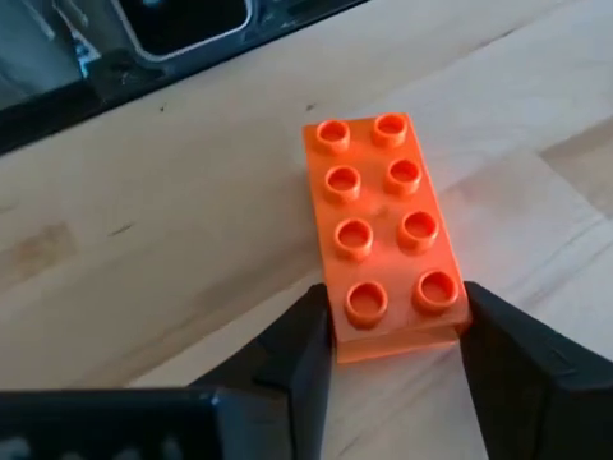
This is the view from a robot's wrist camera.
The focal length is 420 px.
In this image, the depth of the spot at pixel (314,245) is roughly 12.3 cm.
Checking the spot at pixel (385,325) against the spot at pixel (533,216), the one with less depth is the spot at pixel (385,325).
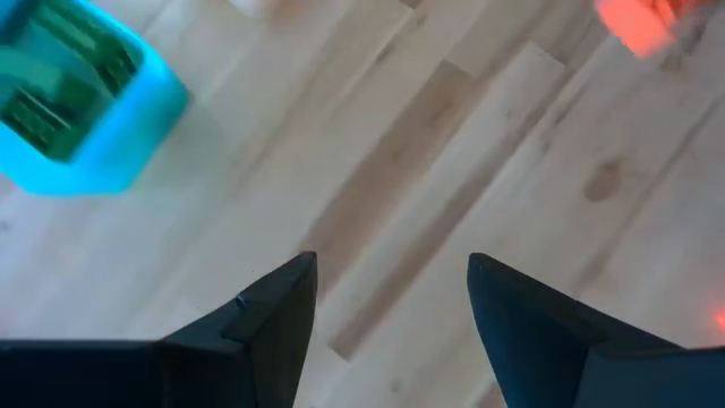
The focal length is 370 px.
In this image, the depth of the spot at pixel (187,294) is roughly 28.8 cm.
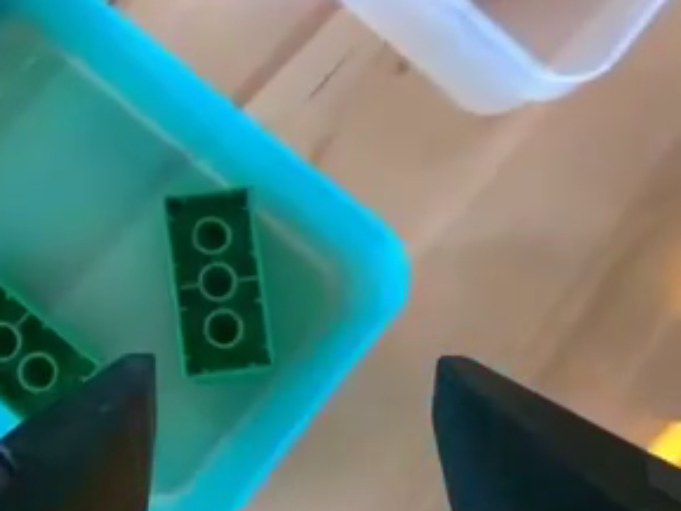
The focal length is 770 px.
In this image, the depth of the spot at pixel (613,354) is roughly 30.6 cm.
